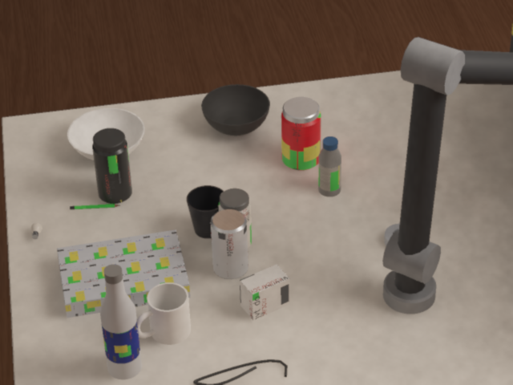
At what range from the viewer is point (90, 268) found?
100.07 inches

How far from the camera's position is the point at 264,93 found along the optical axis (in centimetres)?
291.2

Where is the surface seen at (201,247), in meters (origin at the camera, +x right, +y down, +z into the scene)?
(-0.105, 0.105, 2.632)

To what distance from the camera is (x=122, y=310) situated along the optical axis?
2.284 m

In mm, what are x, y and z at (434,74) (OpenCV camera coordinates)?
(282, -187, 2179)

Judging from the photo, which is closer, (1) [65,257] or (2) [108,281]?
(2) [108,281]

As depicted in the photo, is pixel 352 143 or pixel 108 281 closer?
pixel 108 281

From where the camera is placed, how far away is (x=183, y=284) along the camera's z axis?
2.504 metres

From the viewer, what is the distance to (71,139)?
9.309 feet

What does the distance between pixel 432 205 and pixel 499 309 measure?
26.2cm

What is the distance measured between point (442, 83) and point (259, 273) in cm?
52.3

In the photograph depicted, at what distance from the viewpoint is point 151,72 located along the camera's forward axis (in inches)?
168.56

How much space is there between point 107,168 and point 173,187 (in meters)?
0.163

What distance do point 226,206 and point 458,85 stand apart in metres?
0.731

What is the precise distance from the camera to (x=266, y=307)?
247.9 cm

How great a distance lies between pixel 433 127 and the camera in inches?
88.78

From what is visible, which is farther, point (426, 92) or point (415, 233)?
point (415, 233)
